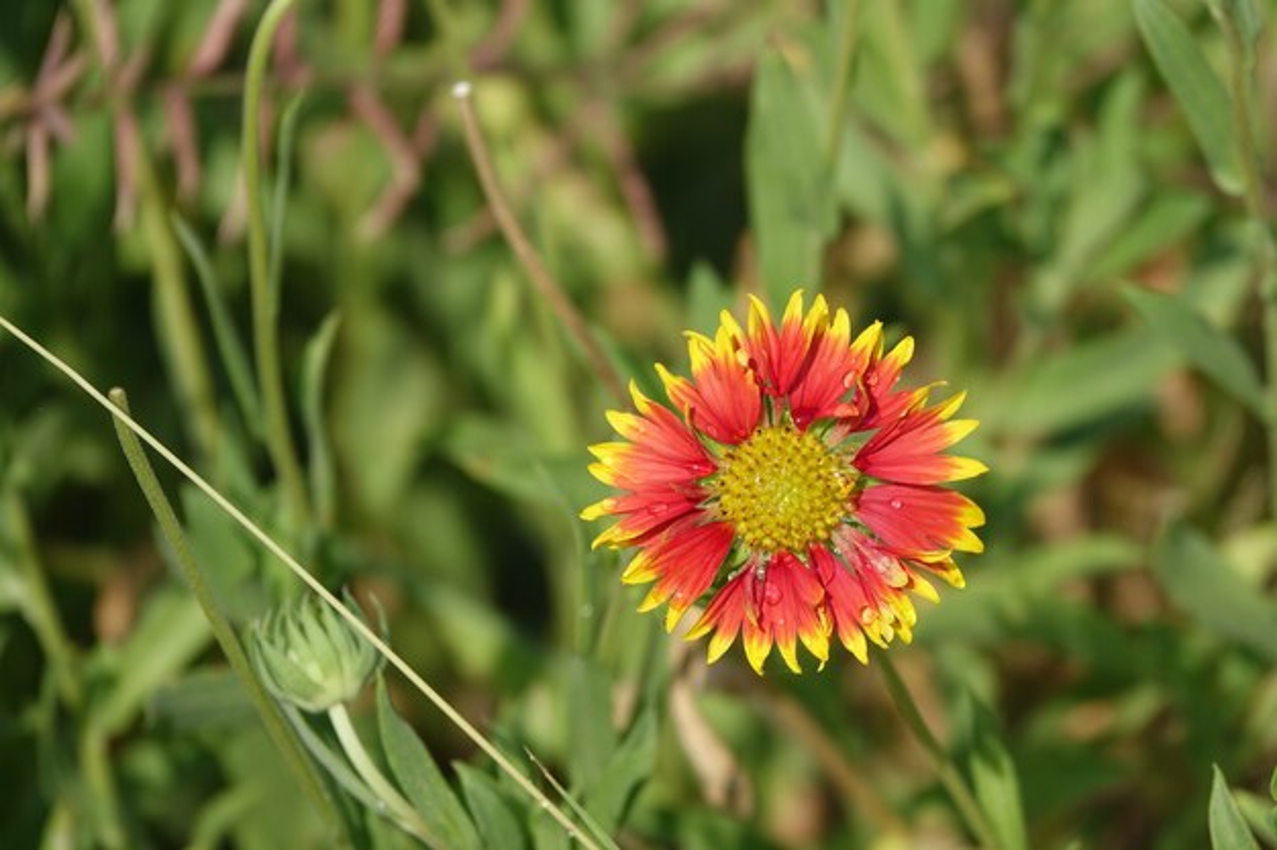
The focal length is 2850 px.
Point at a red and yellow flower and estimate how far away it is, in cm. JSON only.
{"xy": [790, 486], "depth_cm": 41.1}
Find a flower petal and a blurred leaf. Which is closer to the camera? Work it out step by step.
Flower petal: pixel (918, 447), depth ~ 40.8 cm
Blurred leaf: pixel (786, 174), depth ~ 50.8 cm
Compare the depths: 40.8 < 50.8
Closer: flower petal
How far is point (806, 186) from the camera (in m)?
0.503
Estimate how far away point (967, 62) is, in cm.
63.8
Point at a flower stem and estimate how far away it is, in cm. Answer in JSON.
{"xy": [527, 247], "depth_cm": 46.7}
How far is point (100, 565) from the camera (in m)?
0.586
